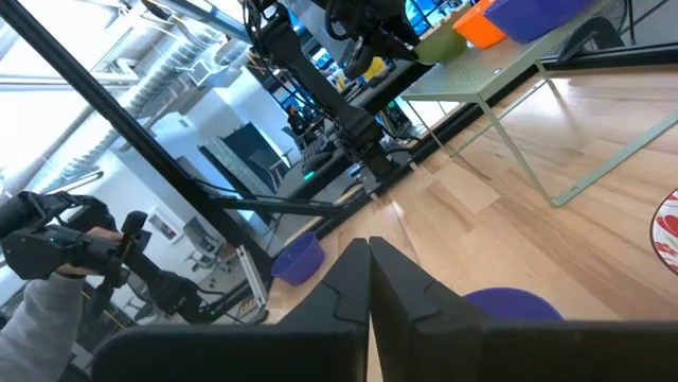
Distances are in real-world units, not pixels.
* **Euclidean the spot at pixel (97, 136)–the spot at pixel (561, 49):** 14.5 feet.
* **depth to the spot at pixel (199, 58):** 13.4 feet.
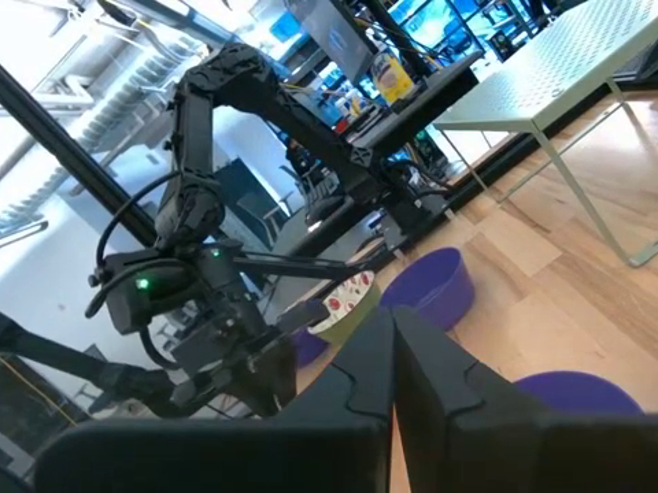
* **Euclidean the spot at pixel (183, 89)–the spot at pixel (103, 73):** 13.4 feet.
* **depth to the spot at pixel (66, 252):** 13.4 feet.
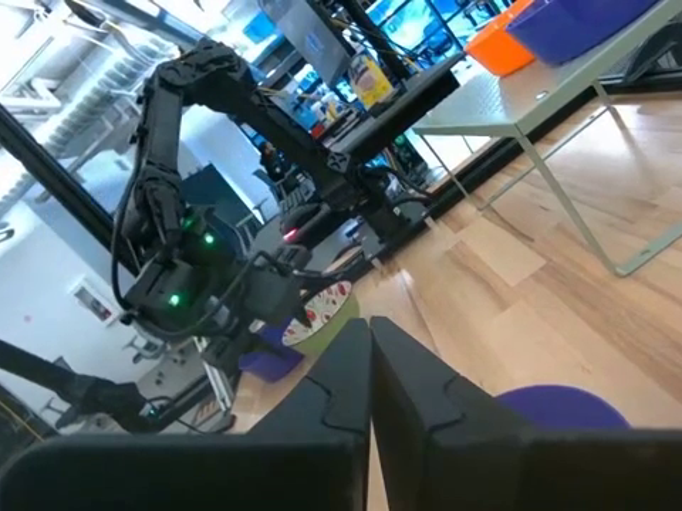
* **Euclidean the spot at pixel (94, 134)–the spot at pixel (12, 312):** 5.6 feet.
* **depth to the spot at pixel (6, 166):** 12.1 feet.
